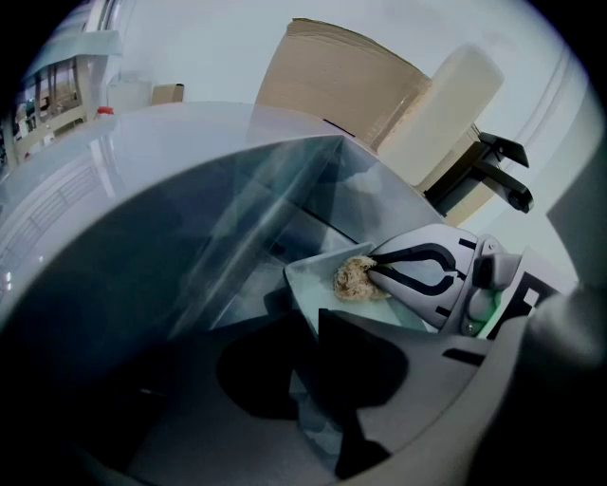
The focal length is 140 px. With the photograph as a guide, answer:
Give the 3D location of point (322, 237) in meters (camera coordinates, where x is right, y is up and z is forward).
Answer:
(0.028, 0.006, 0.230)

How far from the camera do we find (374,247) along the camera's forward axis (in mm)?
210

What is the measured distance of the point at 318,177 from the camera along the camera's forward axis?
0.626 ft

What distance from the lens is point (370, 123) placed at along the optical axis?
0.739 ft

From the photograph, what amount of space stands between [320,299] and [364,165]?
17.7 centimetres

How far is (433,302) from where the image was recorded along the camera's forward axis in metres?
0.10

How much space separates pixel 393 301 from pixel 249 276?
0.20 metres

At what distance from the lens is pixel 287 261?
17.4cm

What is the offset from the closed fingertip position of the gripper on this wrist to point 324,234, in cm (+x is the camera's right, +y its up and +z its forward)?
(2.4, 6.5, 12.6)

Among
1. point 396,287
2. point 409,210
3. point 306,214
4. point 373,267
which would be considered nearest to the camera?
point 396,287

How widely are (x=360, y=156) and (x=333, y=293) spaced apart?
7.01 inches

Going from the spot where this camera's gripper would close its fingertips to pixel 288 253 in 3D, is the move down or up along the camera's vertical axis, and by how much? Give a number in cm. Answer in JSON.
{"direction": "up", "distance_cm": 3.8}

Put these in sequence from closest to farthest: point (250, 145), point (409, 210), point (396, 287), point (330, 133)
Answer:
point (250, 145) < point (330, 133) < point (396, 287) < point (409, 210)

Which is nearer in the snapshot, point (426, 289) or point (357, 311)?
point (426, 289)

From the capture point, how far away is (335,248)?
0.748 ft

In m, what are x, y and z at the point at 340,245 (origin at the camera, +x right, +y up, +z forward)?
(0.058, -0.006, 0.237)

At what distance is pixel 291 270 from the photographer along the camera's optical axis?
118mm

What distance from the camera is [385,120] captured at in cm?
21.0

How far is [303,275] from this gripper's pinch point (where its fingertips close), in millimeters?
35

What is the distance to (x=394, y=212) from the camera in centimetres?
19.4

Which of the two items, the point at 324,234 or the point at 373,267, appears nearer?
the point at 373,267

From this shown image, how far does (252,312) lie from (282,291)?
0.125 ft

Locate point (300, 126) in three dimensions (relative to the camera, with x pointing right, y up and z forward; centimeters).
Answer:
(-0.3, 6.4, 6.7)

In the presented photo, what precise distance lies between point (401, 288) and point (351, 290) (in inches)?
2.10

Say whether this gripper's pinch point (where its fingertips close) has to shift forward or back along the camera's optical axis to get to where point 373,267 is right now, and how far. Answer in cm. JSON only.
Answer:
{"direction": "forward", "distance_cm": 4.2}

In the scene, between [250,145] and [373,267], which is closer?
[250,145]

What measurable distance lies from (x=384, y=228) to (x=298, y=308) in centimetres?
18.8
